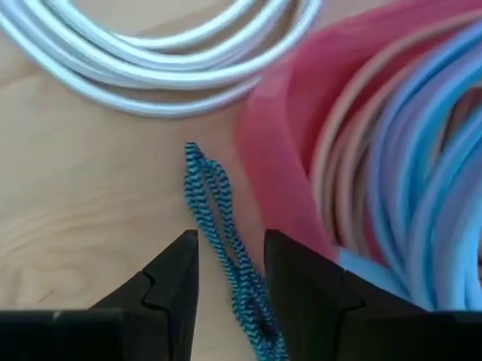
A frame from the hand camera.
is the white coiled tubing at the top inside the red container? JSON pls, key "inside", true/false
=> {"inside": false}
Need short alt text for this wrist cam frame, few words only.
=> Gripper over teal cord beside coiled tubing
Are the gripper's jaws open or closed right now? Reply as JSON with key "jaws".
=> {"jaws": "open"}
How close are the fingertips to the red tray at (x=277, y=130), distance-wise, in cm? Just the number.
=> 5
